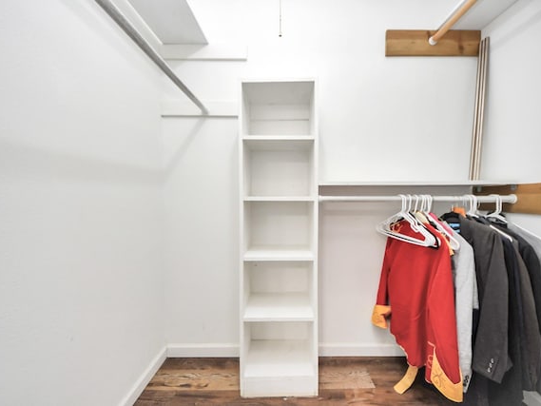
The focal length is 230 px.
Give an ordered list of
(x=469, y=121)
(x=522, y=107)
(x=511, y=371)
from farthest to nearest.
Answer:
(x=469, y=121) > (x=522, y=107) > (x=511, y=371)

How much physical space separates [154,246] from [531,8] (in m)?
2.65

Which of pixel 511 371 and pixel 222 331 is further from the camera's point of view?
pixel 222 331

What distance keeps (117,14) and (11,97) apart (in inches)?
17.1

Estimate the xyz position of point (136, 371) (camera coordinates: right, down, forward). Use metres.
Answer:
(-0.78, 0.98, 1.38)

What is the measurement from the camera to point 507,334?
1010mm

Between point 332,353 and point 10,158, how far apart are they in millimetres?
2011

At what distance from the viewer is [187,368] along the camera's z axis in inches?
63.4

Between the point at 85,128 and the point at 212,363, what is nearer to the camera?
the point at 85,128

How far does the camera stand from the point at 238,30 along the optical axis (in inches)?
63.5

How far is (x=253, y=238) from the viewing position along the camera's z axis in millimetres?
1683

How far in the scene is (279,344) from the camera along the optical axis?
1.65 meters

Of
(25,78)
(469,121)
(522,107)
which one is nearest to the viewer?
(25,78)

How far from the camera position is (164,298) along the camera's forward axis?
1.71m

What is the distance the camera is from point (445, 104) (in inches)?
62.0

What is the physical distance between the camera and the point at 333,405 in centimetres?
131

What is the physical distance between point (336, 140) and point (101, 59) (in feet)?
4.58

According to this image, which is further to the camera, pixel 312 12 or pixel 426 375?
pixel 312 12

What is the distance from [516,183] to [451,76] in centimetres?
84

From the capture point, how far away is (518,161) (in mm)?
1293

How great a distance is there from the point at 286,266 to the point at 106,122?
4.45 feet

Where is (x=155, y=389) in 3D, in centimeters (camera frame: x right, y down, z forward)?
(-71, 115, 145)

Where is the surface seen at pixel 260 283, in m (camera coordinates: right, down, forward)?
(-0.07, 0.59, 1.68)
